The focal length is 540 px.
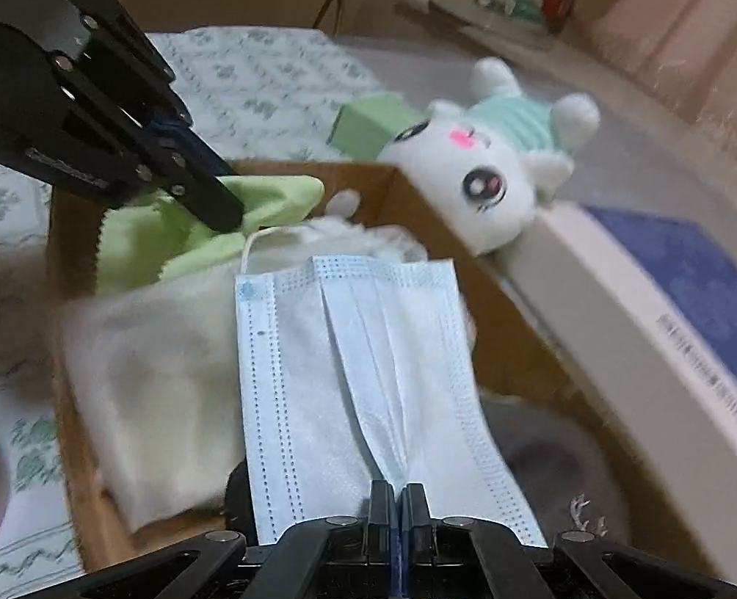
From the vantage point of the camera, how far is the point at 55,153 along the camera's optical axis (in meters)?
0.152

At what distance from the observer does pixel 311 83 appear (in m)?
0.591

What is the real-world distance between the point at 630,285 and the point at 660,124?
4.024 feet

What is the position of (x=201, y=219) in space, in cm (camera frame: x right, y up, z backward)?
(-7.2, 3.5, -22.8)

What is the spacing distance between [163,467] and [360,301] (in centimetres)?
9.4

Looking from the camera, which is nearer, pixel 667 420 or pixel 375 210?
pixel 667 420

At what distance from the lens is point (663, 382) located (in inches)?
11.19

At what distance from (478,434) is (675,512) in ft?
0.325

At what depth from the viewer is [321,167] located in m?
0.324

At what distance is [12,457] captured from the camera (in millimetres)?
197

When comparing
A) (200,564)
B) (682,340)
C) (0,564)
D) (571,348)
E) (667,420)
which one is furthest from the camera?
(571,348)

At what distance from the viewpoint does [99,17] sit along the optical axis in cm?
19.0

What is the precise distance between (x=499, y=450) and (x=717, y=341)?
0.799 feet

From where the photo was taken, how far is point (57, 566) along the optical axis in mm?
170

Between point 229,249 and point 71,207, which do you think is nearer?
point 229,249

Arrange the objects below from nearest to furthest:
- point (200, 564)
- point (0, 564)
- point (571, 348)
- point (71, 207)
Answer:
point (200, 564)
point (0, 564)
point (71, 207)
point (571, 348)

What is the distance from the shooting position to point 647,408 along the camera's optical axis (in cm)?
29.3

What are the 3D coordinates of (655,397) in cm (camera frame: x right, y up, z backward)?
(16.9, -5.4, -28.9)

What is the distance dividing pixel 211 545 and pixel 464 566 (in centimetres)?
4.6

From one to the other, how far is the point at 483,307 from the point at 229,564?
22.4 centimetres

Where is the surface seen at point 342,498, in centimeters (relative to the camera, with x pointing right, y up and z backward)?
(-0.7, -5.4, -14.3)

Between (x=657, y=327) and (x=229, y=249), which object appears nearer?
(x=229, y=249)

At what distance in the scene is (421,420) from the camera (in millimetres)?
167
